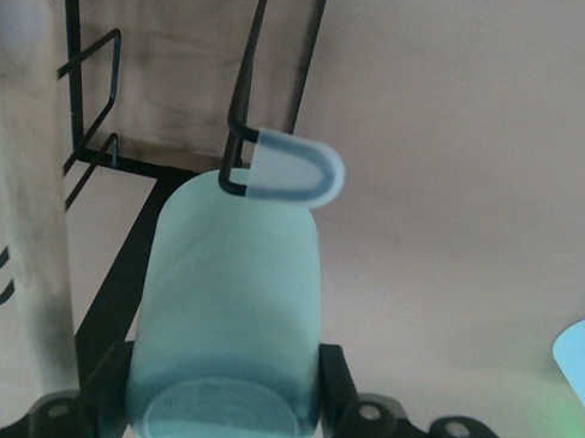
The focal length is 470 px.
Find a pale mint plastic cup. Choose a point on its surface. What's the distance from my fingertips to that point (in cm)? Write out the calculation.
Where the fingertips would meet: pixel (230, 366), depth ≈ 16.4 cm
Pale mint plastic cup: pixel (222, 382), depth ≈ 11.6 cm
Ahead = object depth - fingertip depth = 11.6 - 16.4 = -4.8 cm
Right of the fingertips ≈ 0.1 cm
Down from the fingertips ≈ -1.4 cm
Total distance = √(ahead² + right² + down²) = √((-4.8)² + 0.1² + (-1.4)²) = 5.0 cm
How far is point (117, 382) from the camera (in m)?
0.13
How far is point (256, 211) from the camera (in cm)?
15.9
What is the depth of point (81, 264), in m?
0.36
